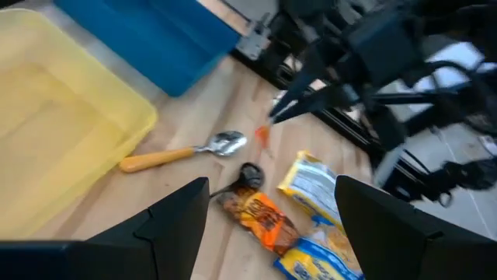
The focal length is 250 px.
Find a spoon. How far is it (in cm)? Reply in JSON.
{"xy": [227, 142], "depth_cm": 40.2}
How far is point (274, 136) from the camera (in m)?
0.50
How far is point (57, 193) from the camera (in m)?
0.26
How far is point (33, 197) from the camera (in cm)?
24.4
